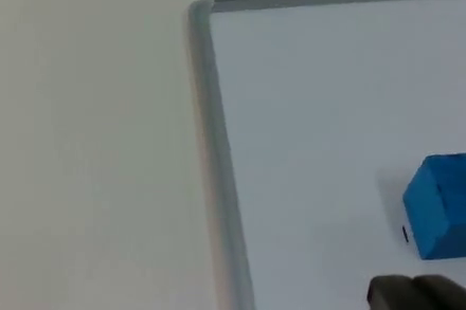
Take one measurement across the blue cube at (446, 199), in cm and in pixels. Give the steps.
Actual size ~ 6.5 cm
Edges: (446, 155), (446, 257)
Apparent size = 257 - 155 = 102 px
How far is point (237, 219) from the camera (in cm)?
43.3
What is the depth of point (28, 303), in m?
0.398
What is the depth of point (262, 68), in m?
0.514
